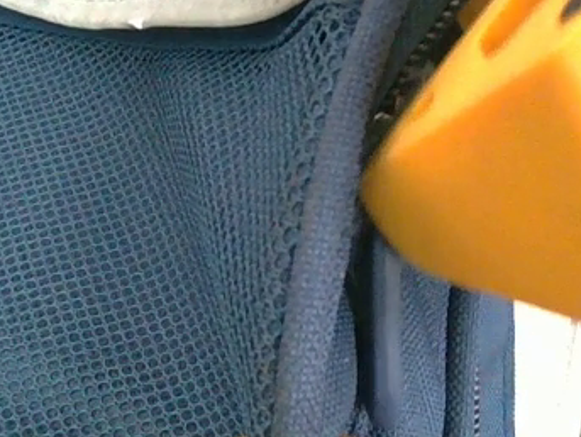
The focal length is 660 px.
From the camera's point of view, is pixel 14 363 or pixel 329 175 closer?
pixel 329 175

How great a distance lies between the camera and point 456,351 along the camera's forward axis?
9.9cm

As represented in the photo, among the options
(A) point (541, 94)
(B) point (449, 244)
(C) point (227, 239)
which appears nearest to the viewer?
(A) point (541, 94)

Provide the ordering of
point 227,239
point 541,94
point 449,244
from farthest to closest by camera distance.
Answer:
point 227,239 > point 449,244 > point 541,94

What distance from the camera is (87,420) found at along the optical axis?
10.4 centimetres

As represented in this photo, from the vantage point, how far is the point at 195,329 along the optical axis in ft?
0.345

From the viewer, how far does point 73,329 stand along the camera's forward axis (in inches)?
4.33

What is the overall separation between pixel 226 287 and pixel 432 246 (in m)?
0.038

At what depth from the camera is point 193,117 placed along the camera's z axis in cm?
10.9

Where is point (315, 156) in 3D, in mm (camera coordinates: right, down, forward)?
(3, -7, 70)

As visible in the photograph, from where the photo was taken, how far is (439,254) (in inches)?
2.70

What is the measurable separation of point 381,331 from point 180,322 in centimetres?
3.7

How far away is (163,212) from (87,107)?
0.092ft

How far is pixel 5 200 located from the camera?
120mm

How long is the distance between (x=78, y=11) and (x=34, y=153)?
2.7 cm

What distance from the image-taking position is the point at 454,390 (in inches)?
3.83

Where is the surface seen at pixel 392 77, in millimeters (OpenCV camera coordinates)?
(12, -16, 76)

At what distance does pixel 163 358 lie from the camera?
4.18 inches

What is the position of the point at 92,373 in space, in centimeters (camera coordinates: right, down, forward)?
(-3.2, 2.5, 10.6)

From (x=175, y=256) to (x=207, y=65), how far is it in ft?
0.105

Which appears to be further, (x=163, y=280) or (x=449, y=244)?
(x=163, y=280)

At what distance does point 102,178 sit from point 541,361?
22.2 cm
